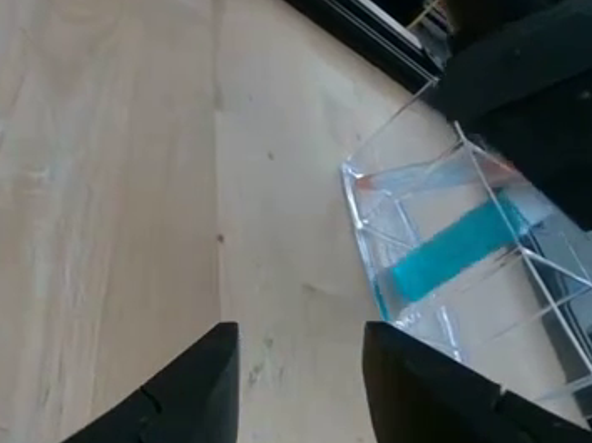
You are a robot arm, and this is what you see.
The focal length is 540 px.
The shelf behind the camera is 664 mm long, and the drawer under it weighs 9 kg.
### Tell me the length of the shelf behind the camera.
The shelf behind the camera is 664 mm long.

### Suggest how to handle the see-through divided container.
Grip it gently and keep it level.

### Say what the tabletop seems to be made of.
The tabletop seems to be made of light-coloured wood.

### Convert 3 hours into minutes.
3 hours is 180 minutes.

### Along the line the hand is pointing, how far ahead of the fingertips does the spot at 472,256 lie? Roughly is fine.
5 in

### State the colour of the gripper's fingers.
Black

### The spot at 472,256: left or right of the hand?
right

